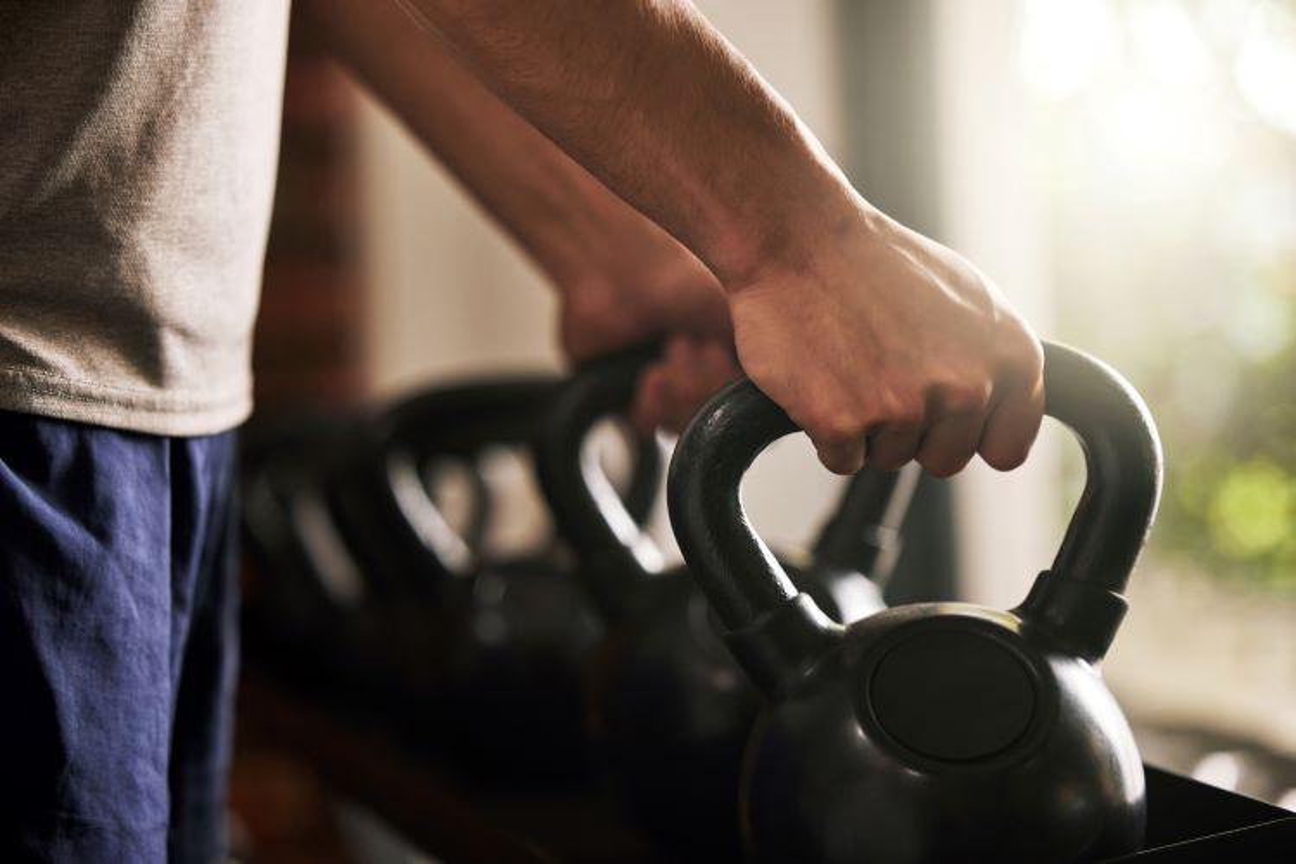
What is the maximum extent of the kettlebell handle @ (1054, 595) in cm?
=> 18.5 centimeters.
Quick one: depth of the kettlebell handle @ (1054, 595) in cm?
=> 80.1 centimeters.
